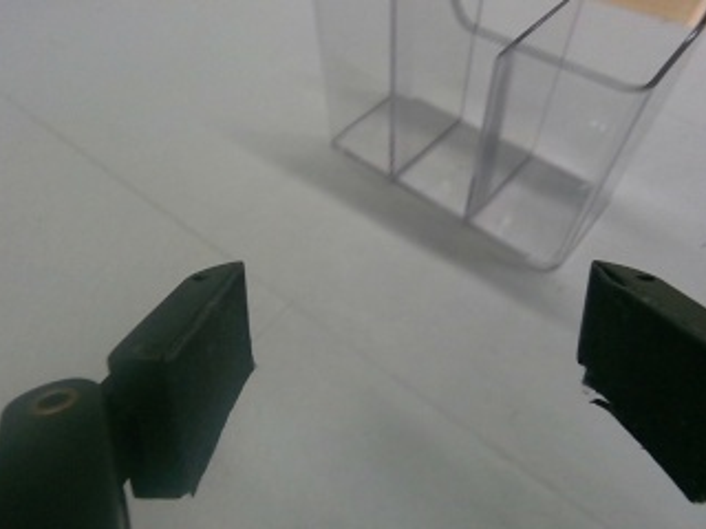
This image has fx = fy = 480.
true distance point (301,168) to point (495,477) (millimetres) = 165
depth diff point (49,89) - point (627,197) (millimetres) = 73
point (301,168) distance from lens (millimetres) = 244
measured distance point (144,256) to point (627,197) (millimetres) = 226
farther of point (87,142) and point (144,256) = point (87,142)
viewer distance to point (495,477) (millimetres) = 157
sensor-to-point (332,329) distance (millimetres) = 191
